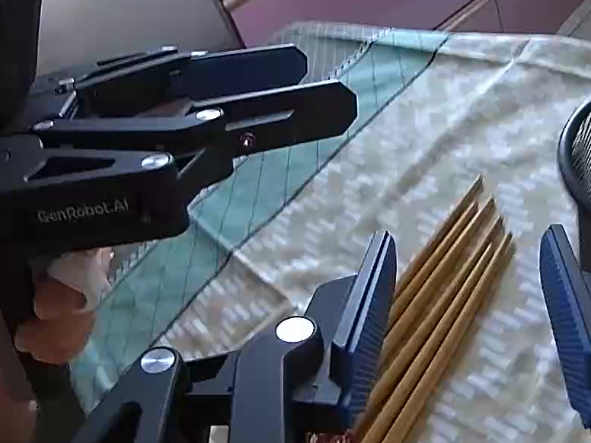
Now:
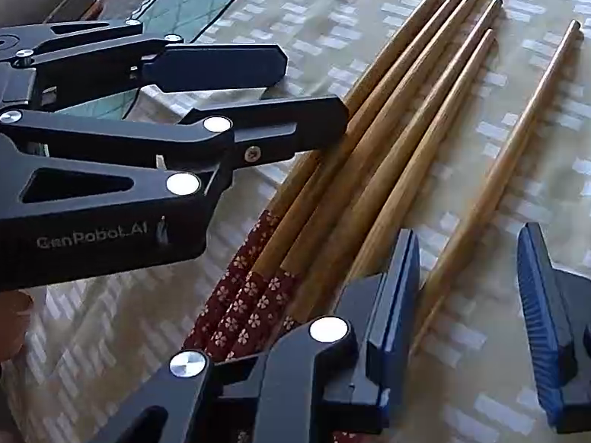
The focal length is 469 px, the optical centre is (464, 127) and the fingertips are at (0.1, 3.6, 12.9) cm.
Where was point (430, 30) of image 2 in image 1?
[450, 239]
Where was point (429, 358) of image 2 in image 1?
out of view
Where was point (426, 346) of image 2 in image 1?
out of view
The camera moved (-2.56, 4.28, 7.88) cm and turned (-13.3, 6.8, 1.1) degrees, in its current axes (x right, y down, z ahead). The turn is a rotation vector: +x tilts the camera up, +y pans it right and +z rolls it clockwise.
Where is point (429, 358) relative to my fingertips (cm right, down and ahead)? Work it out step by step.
In image 1: out of view, so can't triangulate
Depth by eye ~ 11.3 cm
Right of the camera ~ -0.9 cm
Down from the camera ~ 6.1 cm
Offset = (right, down, depth) - fingertips = (-0.9, 6.1, 11.3) - (0.1, 3.6, 12.9) = (-1.0, 2.5, -1.6) cm
Is that point where the fingertips would close? no
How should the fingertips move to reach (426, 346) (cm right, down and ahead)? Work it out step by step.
In image 1: out of view, so can't triangulate
Depth by eye ~ 11.6 cm
Right of the camera ~ -1.0 cm
Down from the camera ~ 5.9 cm
Offset = (right, down, depth) - fingertips = (-1.0, 5.9, 11.6) - (0.1, 3.6, 12.9) = (-1.1, 2.3, -1.3) cm
Is that point where the fingertips would close? no
